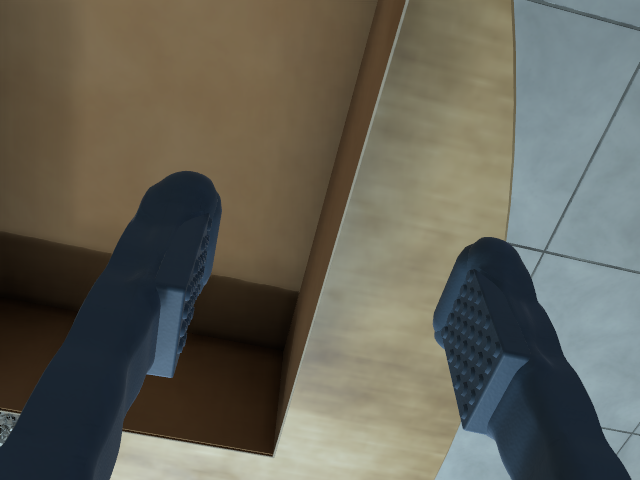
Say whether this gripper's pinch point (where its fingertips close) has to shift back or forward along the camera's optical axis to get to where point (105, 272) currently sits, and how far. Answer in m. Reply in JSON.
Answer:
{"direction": "back", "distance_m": 0.038}

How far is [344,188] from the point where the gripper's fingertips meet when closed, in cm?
6.4

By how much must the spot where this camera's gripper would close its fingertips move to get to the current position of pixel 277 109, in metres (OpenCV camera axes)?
(-0.021, -0.060, 0.101)

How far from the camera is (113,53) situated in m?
0.23

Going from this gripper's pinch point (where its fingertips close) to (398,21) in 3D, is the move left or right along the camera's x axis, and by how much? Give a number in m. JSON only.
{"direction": "right", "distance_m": 0.019}

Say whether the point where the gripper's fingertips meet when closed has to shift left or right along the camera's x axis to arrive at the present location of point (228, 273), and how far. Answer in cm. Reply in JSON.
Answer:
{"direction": "left", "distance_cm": 4.9}

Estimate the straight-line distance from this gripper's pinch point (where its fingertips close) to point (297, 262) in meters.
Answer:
0.14

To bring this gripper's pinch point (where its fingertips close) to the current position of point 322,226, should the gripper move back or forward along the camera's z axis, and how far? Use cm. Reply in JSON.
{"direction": "forward", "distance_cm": 10.4}

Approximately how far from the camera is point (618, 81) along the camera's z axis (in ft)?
3.18

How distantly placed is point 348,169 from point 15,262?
7.18 inches

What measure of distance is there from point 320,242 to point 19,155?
0.14 metres

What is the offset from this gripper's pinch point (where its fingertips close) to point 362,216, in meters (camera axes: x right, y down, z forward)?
(0.017, -0.016, 0.126)

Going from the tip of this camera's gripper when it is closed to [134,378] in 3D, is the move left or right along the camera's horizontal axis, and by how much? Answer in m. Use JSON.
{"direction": "left", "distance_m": 0.033}

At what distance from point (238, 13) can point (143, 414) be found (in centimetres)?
17.3

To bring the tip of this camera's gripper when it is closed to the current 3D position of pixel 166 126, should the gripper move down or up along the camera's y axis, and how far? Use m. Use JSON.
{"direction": "up", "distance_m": 0.054}

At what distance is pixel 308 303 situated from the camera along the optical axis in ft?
0.76

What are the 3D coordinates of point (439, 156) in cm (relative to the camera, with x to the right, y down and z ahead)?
(5.3, -3.7, 24.7)

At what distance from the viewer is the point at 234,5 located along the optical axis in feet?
0.71

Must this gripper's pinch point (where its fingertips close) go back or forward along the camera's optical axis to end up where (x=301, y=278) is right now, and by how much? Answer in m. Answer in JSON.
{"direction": "forward", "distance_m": 0.143}

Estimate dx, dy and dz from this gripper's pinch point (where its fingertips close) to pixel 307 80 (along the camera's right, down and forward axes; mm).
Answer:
(-8, -71, 95)
